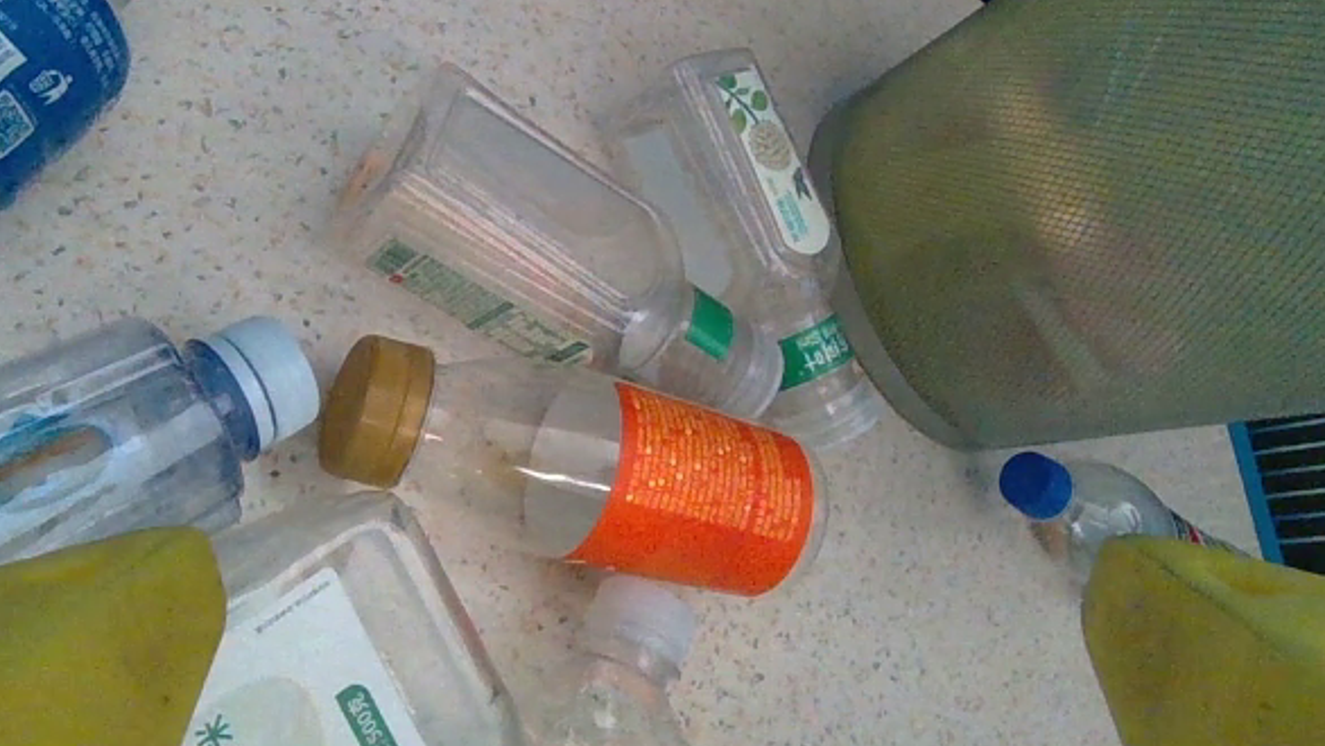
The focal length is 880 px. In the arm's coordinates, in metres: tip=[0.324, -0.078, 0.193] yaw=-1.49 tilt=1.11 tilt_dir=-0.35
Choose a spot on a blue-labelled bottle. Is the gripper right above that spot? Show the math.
Blue-labelled bottle: pixel (118, 430)
Spot straight below the gripper: (255, 632)
Error right in the image ≈ -0.034 m
Error up in the image ≈ 0.038 m
Image right, in the arm's axes = (cos(yaw), sin(yaw)) = (cos(-1.49), sin(-1.49)) = (0.081, -0.997)
Image up, in the arm's axes = (-sin(yaw), cos(yaw)) = (0.997, 0.081)
Move = error right × image right + error up × image up = -0.034 × (0.081, -0.997) + 0.038 × (0.997, 0.081) = (0.035, 0.037) m
Target = tip + move = (0.324, -0.078) + (0.035, 0.037) = (0.359, -0.041) m
Distance to move = √(0.035² + 0.037²) = 0.051 m
Lined up (within 0.02 m)? 0.051 ≥ 0.02, so no
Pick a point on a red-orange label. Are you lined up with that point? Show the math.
Red-orange label: pixel (711, 505)
Spot straight below the gripper: (255, 632)
Error right in the image ≈ 0.123 m
Error up in the image ≈ 0.041 m
Image right, in the arm's axes = (cos(yaw), sin(yaw)) = (cos(-1.49), sin(-1.49)) = (0.081, -0.997)
Image up, in the arm's axes = (-sin(yaw), cos(yaw)) = (0.997, 0.081)
Move = error right × image right + error up × image up = 0.123 × (0.081, -0.997) + 0.041 × (0.997, 0.081) = (0.051, -0.119) m
Target = tip + move = (0.324, -0.078) + (0.051, -0.119) = (0.375, -0.197) m
Distance to move = √(0.051² + (-0.119)²) = 0.129 m
Lined up (within 0.02 m)? 0.129 ≥ 0.02, so no
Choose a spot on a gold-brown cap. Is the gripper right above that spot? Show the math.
Gold-brown cap: pixel (378, 396)
Spot straight below the gripper: (255, 632)
Error right in the image ≈ 0.023 m
Error up in the image ≈ 0.059 m
Image right, in the arm's axes = (cos(yaw), sin(yaw)) = (cos(-1.49), sin(-1.49)) = (0.081, -0.997)
Image up, in the arm's axes = (-sin(yaw), cos(yaw)) = (0.997, 0.081)
Move = error right × image right + error up × image up = 0.023 × (0.081, -0.997) + 0.059 × (0.997, 0.081) = (0.061, -0.018) m
Target = tip + move = (0.324, -0.078) + (0.061, -0.018) = (0.385, -0.096) m
Distance to move = √(0.061² + (-0.018)²) = 0.064 m
Lined up (within 0.02 m)? 0.064 ≥ 0.02, so no
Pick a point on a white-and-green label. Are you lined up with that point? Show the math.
White-and-green label: pixel (785, 181)
Spot straight below the gripper: (255, 632)
Error right in the image ≈ 0.163 m
Error up in the image ≈ 0.169 m
Image right, in the arm's axes = (cos(yaw), sin(yaw)) = (cos(-1.49), sin(-1.49)) = (0.081, -0.997)
Image up, in the arm's axes = (-sin(yaw), cos(yaw)) = (0.997, 0.081)
Move = error right × image right + error up × image up = 0.163 × (0.081, -0.997) + 0.169 × (0.997, 0.081) = (0.182, -0.149) m
Target = tip + move = (0.324, -0.078) + (0.182, -0.149) = (0.506, -0.227) m
Distance to move = √(0.182² + (-0.149)²) = 0.235 m
Lined up (within 0.02 m)? 0.235 ≥ 0.02, so no
